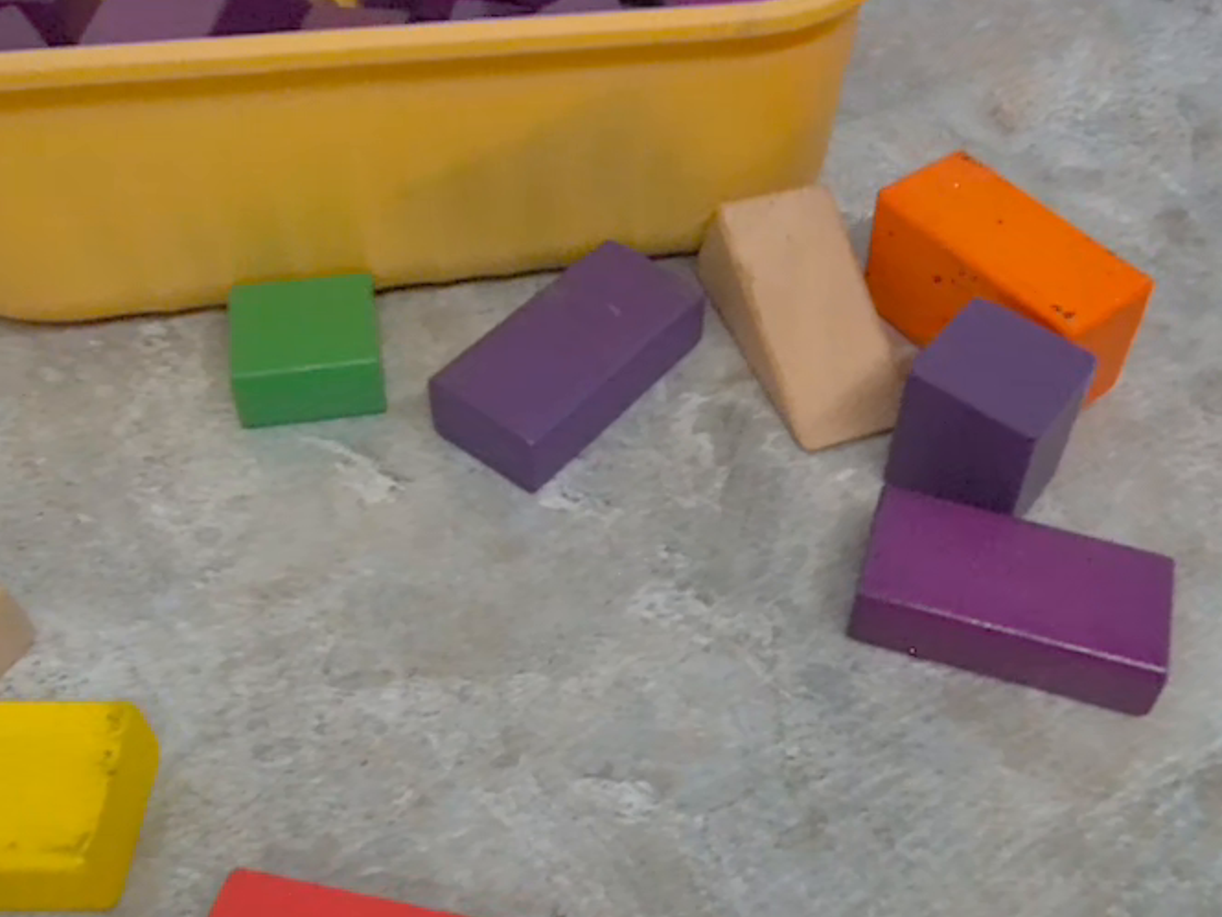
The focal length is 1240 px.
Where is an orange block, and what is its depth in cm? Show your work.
Pixel: (965, 238)
Opposite edges: (876, 208), (1123, 362)
Span in the image = sqrt((1123 - 876)^2 + (362 - 208)^2) = 291 px
Actual span: about 6.4 cm
Depth = focal length * actual span / span in the image = 1240 * 6.4 / 291 = 27.3 cm
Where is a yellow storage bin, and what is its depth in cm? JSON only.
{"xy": [81, 185], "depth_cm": 24.6}
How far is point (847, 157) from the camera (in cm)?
34.1
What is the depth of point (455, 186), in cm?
26.9
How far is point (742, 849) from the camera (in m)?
0.215
